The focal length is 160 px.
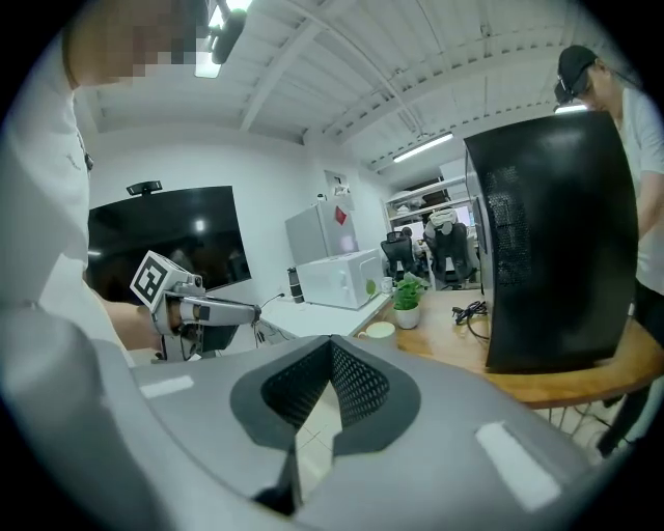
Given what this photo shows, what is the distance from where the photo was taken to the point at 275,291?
1507mm

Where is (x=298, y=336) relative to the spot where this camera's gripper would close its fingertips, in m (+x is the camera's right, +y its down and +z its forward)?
(-0.137, 0.258, 0.509)

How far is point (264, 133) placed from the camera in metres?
1.61

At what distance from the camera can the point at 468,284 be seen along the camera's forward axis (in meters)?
1.81

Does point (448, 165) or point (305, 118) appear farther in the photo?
point (448, 165)

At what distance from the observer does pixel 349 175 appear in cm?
242.8

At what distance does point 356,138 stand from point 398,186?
2290 mm

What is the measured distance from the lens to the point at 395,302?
0.57 meters

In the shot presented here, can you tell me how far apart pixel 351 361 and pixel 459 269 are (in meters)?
2.03

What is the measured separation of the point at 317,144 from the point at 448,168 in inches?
131.44

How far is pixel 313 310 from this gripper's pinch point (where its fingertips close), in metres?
0.80

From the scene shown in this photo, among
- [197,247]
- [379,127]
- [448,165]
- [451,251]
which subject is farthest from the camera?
[448,165]

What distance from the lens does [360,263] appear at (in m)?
0.76

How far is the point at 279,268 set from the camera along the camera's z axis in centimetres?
157.8

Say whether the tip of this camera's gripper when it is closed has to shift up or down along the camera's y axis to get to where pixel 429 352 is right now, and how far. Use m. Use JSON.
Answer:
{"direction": "down", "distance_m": 0.204}

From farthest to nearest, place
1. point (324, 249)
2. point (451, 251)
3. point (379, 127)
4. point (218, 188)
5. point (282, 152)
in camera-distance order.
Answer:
1. point (379, 127)
2. point (282, 152)
3. point (451, 251)
4. point (324, 249)
5. point (218, 188)

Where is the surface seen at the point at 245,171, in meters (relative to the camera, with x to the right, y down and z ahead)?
(-0.928, -0.973, 1.406)

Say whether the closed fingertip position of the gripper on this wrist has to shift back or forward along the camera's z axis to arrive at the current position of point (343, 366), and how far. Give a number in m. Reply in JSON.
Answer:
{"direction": "back", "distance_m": 0.018}

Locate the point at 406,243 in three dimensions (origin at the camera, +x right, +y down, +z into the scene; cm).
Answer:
(112.0, -29.9, 224.4)

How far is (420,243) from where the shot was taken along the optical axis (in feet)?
8.43

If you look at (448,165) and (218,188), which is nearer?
(218,188)

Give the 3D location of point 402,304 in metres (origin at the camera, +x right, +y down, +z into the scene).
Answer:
(0.254, 0.152, 0.534)

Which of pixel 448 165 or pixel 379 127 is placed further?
pixel 448 165

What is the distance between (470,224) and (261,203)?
2.98 meters

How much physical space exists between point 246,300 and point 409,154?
340.3 centimetres

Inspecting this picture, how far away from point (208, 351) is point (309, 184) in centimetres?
216.9

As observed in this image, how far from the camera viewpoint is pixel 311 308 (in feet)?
2.99
